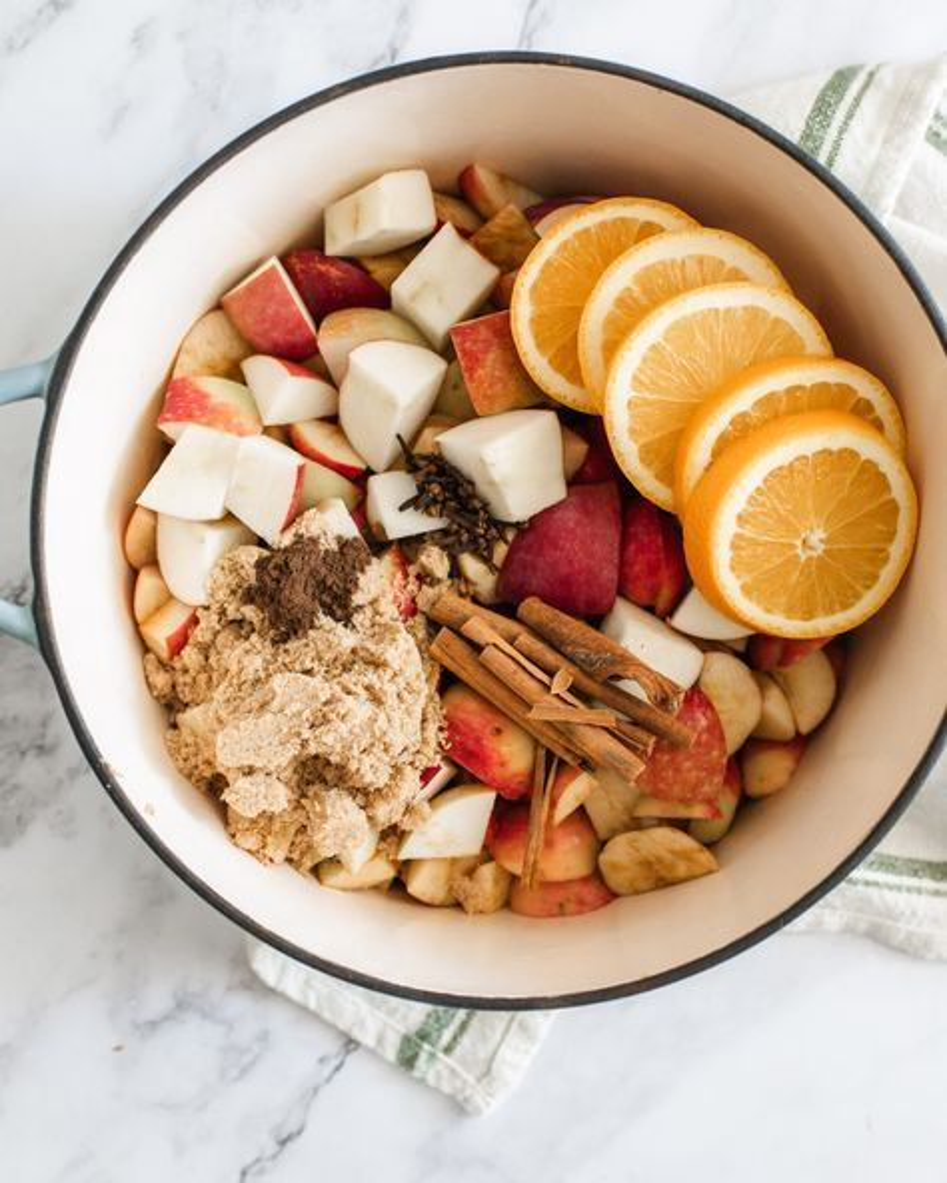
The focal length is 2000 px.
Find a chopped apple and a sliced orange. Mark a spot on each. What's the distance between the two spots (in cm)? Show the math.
Chopped apple: at (568, 552), depth ≈ 64.7 cm
Sliced orange: at (802, 526), depth ≈ 62.6 cm
Gap in the image plane ≈ 7.3 cm
Depth gap = 64.7 - 62.6 = 2.1 cm
Total distance = sqrt(gap in the image plane^2 + depth gap^2) = sqrt(7.3^2 + 2.1^2) = 7.6 cm
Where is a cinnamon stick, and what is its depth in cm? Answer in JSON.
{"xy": [498, 692], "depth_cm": 64.7}
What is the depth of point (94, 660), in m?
0.630
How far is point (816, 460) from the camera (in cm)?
61.3
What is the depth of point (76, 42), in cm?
68.9
